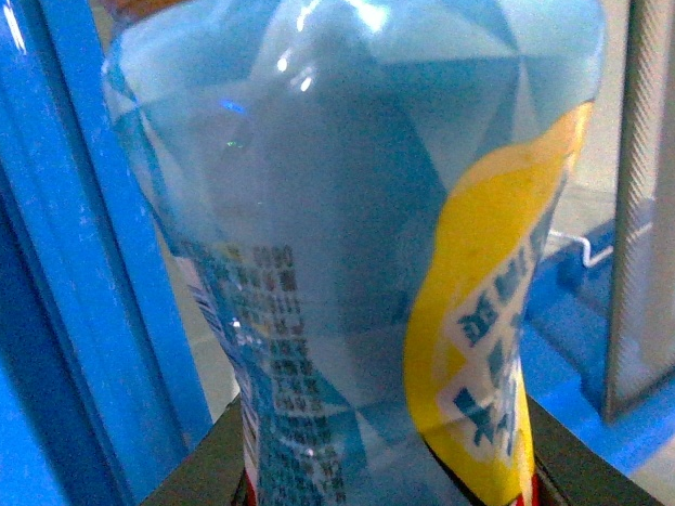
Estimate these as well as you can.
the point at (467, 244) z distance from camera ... 0.056 m
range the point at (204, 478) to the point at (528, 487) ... 0.050 m
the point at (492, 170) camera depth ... 0.055 m
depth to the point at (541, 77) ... 0.054 m
